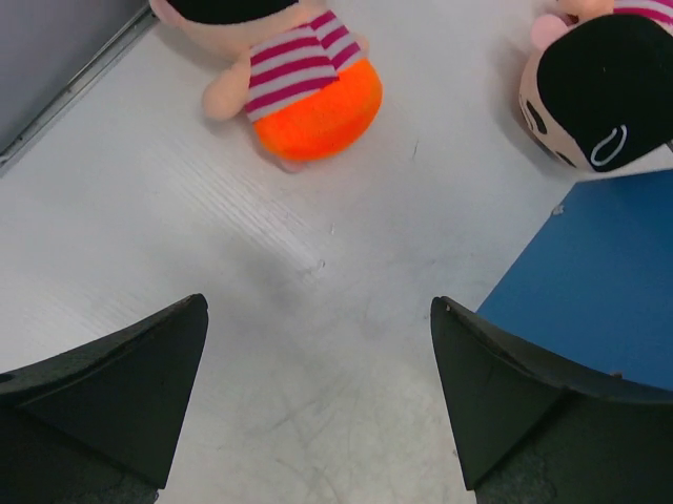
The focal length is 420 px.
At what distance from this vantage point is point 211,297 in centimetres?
29.1

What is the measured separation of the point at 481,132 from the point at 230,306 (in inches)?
9.59

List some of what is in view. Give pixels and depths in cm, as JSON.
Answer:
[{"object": "blue panel", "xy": [599, 284], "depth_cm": 26.6}]

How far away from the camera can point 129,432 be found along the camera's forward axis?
9.4 cm

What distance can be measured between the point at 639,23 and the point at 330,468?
38.0cm

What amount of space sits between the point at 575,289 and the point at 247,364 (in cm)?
23.5

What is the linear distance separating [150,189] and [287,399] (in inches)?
7.05

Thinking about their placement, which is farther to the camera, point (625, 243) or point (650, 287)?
point (625, 243)

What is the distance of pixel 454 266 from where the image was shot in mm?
340

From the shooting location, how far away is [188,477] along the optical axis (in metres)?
0.292

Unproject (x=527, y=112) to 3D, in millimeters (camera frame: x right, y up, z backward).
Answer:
(148, 110, -313)

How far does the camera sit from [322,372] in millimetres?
315

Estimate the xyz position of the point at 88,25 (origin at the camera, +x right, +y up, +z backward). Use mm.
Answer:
(-150, 141, -249)

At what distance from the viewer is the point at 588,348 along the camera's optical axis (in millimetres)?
239

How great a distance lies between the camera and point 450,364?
12.6cm

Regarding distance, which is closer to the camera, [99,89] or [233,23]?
[233,23]

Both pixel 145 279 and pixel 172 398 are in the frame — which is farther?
pixel 145 279

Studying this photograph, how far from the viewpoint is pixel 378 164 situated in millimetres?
319
